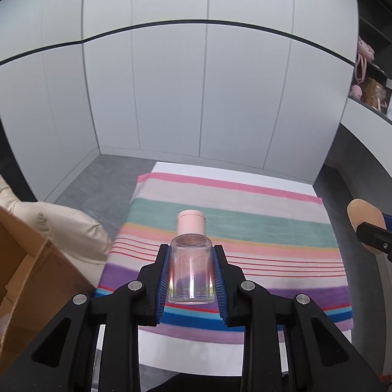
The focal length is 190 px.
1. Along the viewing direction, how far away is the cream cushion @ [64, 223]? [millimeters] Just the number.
317
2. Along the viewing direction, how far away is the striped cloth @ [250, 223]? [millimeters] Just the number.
426
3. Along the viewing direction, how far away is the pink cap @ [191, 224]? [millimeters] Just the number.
117
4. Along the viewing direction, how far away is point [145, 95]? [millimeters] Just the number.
1066
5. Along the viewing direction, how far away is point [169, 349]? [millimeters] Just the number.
220
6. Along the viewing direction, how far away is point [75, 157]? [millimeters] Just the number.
1173
